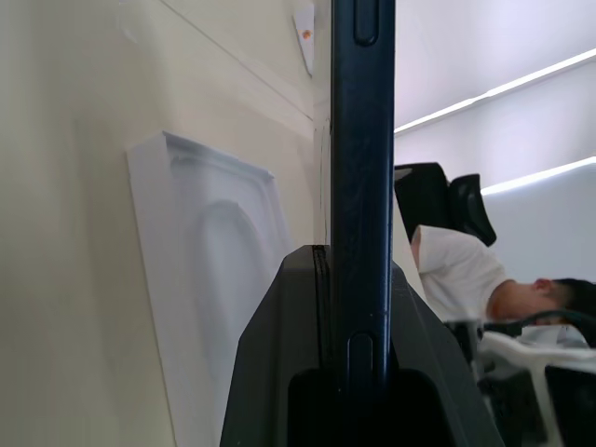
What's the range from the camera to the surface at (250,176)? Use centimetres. 24.0
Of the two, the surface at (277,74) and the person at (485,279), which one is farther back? person at (485,279)
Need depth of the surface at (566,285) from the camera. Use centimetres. 92.5
